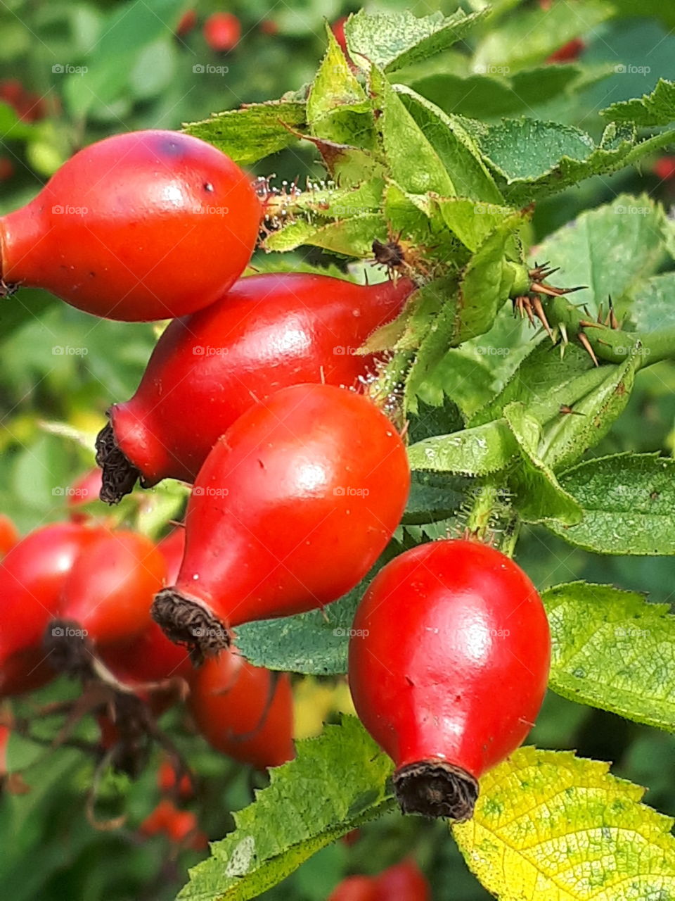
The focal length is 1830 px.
What distance is there between the point at 32,584 and the fruit stem located at 436,789?
About 2.9 in, straight-line.
Compute the depth of the point at 95,295 in camera coordinates.
About 4.9 in from the camera.
Give me the range from the camera to the green leaf located at 500,89.
About 7.1 in from the camera.
What is the Euclidean distance between the green leaf located at 500,89 and the glossy red fruit located at 240,367?
About 2.6 in.
Guess how far the glossy red fruit located at 240,367 is from the lens.
Approximately 5.0 in.
